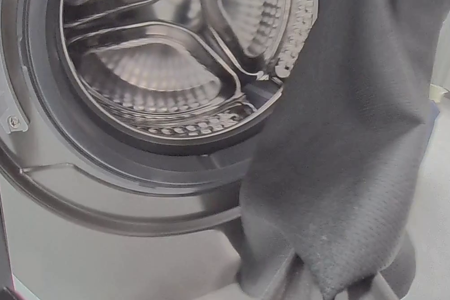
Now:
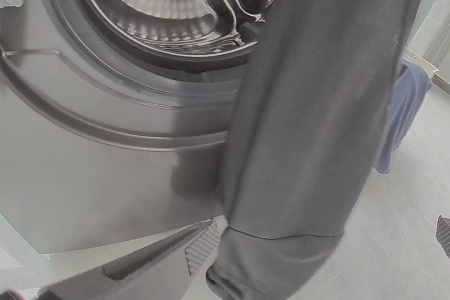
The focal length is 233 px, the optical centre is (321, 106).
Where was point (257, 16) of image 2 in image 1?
[258, 74]
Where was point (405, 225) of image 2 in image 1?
[435, 254]
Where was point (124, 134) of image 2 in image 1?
[147, 223]
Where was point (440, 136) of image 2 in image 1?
out of view
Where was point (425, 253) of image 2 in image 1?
out of view
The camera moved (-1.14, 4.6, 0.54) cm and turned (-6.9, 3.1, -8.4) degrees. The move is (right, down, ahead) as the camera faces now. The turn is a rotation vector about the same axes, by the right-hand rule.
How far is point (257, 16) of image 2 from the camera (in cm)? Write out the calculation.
Match in image 1: (258, 74)
Lens distortion: too large to triangulate
Depth by eye ≈ 53.4 cm
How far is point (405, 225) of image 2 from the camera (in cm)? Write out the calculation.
Match in image 1: (435, 254)
Lens distortion: too large to triangulate
Depth by eye ≈ 59.9 cm
